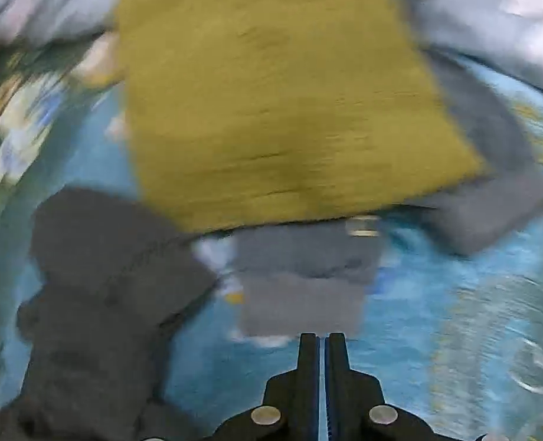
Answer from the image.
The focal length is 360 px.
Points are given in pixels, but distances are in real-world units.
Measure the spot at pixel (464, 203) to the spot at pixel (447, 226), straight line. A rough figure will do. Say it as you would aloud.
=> one inch
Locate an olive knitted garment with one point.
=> (271, 69)
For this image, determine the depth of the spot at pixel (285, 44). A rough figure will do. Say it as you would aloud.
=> eleven inches
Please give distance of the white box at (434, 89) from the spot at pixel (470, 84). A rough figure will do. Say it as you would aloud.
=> not in frame
